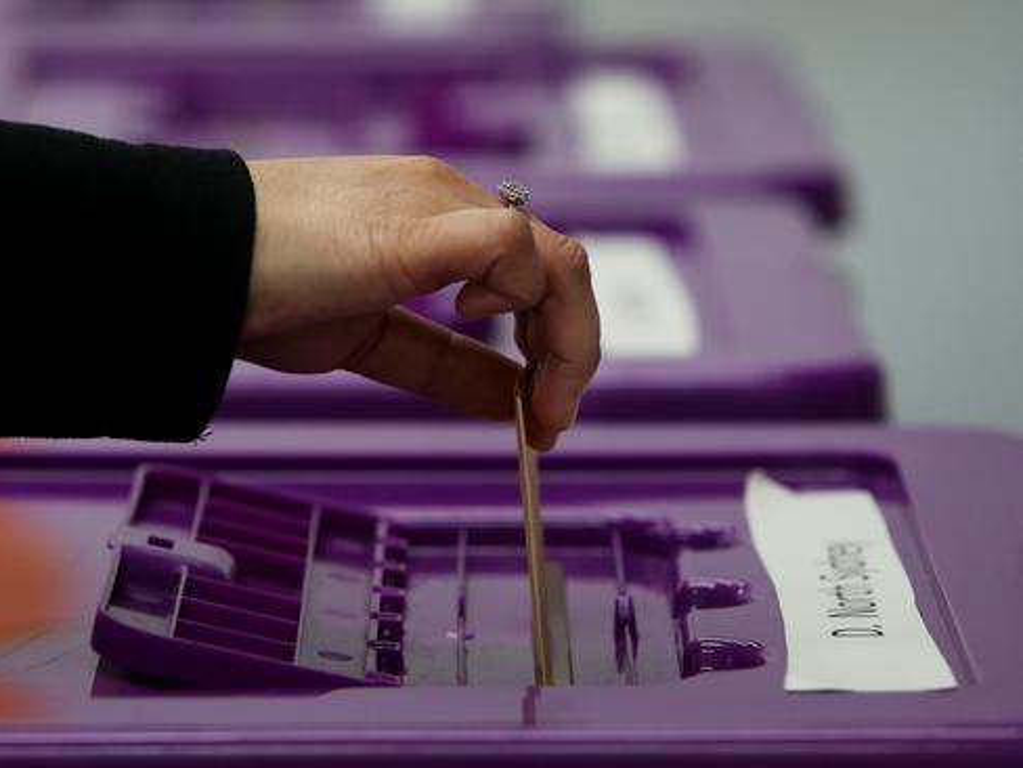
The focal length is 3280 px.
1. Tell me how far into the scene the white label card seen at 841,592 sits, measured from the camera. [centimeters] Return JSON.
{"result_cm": 96.1}
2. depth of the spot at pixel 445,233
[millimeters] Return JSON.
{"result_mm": 904}
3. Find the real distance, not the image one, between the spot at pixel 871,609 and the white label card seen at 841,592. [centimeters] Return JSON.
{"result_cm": 1.8}
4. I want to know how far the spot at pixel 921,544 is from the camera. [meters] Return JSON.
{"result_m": 0.991}
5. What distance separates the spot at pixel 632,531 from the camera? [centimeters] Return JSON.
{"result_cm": 102.2}
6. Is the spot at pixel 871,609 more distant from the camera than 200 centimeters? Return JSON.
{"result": false}
